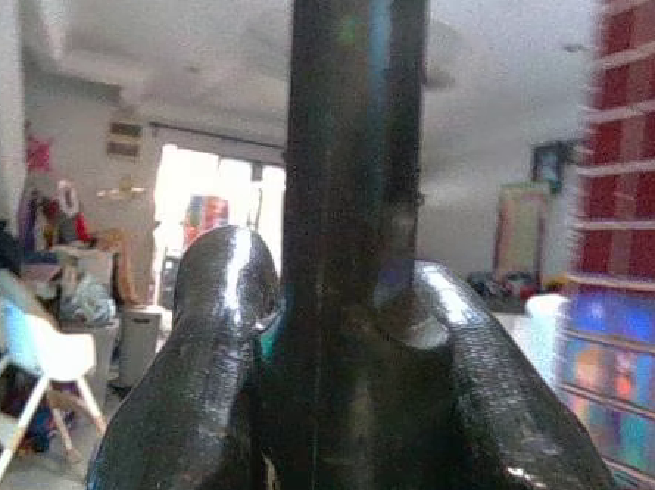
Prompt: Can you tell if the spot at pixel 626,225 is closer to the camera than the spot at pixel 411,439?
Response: Nope.

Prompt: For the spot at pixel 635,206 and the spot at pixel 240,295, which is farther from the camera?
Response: The spot at pixel 635,206.

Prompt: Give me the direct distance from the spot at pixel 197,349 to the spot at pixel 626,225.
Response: 21.0 inches.

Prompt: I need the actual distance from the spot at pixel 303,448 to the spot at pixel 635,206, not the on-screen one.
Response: 21.0 inches.

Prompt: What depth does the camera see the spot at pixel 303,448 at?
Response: 2.3 inches.

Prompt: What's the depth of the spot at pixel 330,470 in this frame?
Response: 2.3 inches.

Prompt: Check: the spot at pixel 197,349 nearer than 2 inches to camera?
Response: Nope.

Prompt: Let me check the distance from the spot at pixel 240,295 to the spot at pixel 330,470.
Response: 1.1 inches.

